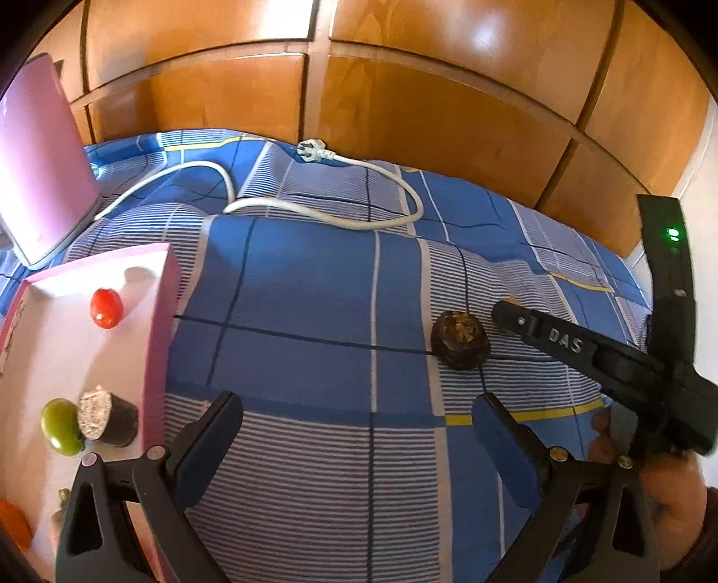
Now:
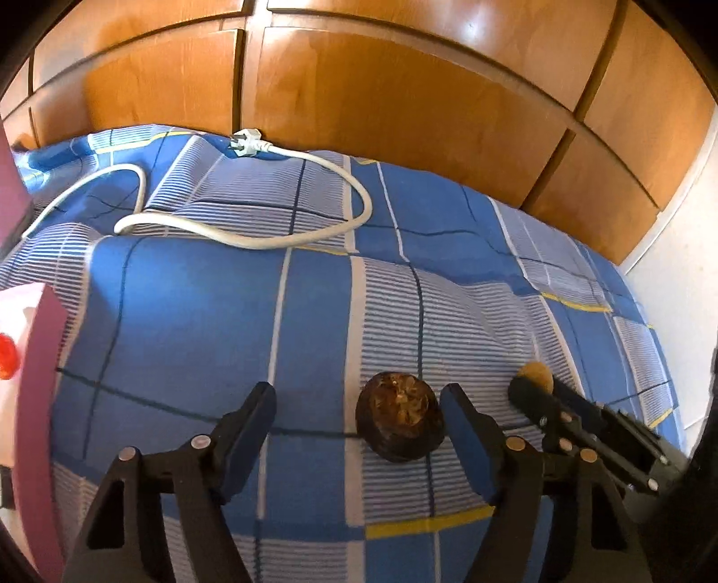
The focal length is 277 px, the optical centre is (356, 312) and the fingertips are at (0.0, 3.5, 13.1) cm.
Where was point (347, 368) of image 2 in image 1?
[422, 309]
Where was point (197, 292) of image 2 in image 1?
[312, 258]
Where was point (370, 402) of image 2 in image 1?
[440, 329]
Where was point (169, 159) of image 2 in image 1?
[249, 159]
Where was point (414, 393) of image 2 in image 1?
[468, 323]
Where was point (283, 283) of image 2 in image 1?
[378, 253]
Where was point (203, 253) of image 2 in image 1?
[313, 231]
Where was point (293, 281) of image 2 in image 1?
[382, 252]
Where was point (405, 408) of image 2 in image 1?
[462, 332]
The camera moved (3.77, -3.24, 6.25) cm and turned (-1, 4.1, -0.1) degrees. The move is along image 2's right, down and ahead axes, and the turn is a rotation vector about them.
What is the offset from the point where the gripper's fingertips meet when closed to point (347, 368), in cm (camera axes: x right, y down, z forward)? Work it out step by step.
In image 1: (422, 309)
Lens distortion: small
Without the rotation = (422, 309) rotated by (1, -4.1, 0.1) degrees = (401, 304)
Parallax in y = 304 - 368 = -64 px
Pixels from centre = 304 - 312 = -8 px
Depth = (focal length * move down - pixels from centre * move ahead) / parallax = (277 * (-3.24) - (-8) * 6.25) / (-64) = (-897.48 - (-50)) / (-64) = -847.48 / (-64) = 13.2 cm
Right of the camera = (x - centre x) * depth / focal length = (347 - 356) * 13.2 / 277 = -0.4 cm
Down from the camera = (y - centre y) * depth / focal length = (368 - 312) * 13.2 / 277 = 2.7 cm
From the fingertips = (right, down, depth) - fingertips = (-0.4, 2.7, 13.2) - (0.0, 3.5, 13.1) = (-0.4, -0.8, 0.1) cm
If I closed now, would that point be between the fingertips? yes
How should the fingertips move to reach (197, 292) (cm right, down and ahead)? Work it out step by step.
In image 1: (312, 258)
Lens distortion: too large to triangulate
Depth ≈ 12.7 cm
Right of the camera ≈ -8.3 cm
Down from the camera ≈ -1.1 cm
From the fingertips = (right, down, depth) - fingertips = (-8.3, -1.1, 12.7) - (0.0, 3.5, 13.1) = (-8.3, -4.6, -0.4) cm
If I closed now, would that point be between the fingertips? no
